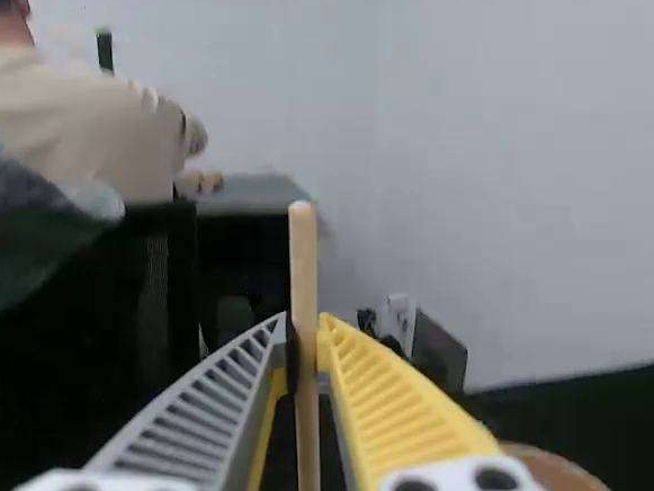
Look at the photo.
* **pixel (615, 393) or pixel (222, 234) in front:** pixel (615, 393)
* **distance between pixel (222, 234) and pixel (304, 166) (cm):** 31
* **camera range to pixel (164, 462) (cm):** 8
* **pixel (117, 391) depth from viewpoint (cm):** 57
